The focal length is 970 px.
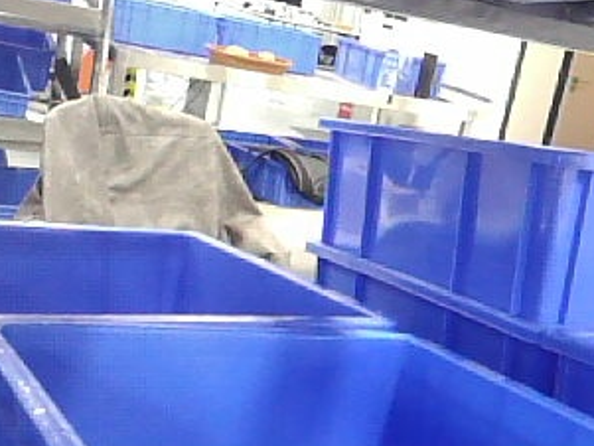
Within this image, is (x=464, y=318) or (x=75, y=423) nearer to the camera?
(x=75, y=423)

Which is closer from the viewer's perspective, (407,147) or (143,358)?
(143,358)

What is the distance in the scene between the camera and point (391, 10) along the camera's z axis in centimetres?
133.6

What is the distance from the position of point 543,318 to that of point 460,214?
0.149 m

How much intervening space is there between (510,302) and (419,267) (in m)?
0.160

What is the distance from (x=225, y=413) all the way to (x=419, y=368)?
14.2 centimetres

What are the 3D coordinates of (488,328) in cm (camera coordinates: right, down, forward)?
(17.3, 9.6, 86.7)

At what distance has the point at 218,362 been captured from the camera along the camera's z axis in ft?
2.172

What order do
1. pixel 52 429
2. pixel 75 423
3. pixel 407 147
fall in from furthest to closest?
pixel 407 147
pixel 75 423
pixel 52 429

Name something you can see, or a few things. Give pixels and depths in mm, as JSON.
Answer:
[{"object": "open crate", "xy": [300, 413], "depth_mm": 695}]

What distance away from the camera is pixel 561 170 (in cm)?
81.4

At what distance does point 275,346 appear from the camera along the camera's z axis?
2.223 feet

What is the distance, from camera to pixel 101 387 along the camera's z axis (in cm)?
63.3

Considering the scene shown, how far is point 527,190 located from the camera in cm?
84.6

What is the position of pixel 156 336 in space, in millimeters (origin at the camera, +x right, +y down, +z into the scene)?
(-91, 74, 641)

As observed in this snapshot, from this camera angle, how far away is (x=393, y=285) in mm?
1011

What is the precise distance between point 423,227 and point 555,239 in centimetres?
19.7

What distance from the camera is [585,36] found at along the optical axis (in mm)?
1229
